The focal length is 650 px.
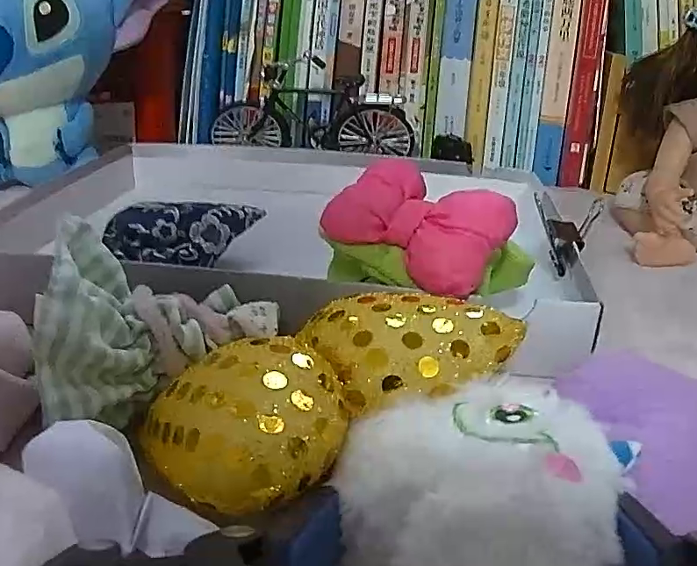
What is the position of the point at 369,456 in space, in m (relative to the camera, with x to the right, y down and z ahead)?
(0.004, 0.038, 0.140)

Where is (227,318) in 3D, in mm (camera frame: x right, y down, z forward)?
(-41, 11, 219)

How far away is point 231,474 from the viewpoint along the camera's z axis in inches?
5.96

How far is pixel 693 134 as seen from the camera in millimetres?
409

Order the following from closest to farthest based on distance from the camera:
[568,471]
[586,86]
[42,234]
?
[568,471], [42,234], [586,86]

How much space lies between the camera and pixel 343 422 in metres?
0.168

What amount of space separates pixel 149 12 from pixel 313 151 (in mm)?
184

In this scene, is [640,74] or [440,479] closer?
[440,479]

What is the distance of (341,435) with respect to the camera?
0.165m

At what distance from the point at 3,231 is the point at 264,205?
0.583 feet

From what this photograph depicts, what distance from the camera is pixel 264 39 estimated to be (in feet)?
1.778

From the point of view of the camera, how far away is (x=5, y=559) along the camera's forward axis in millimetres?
107

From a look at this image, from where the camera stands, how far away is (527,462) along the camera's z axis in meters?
0.126

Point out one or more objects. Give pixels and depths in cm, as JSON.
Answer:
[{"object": "white fluffy plush", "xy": [480, 515], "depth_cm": 11.8}, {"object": "gold sequin bow", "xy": [322, 392], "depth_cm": 17.1}, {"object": "green checked cloth", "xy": [98, 340], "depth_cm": 18.0}]

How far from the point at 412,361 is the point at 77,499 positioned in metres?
0.098

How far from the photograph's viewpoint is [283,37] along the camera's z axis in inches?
21.55

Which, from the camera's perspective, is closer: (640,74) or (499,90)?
(640,74)

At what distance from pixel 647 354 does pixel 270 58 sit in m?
0.413
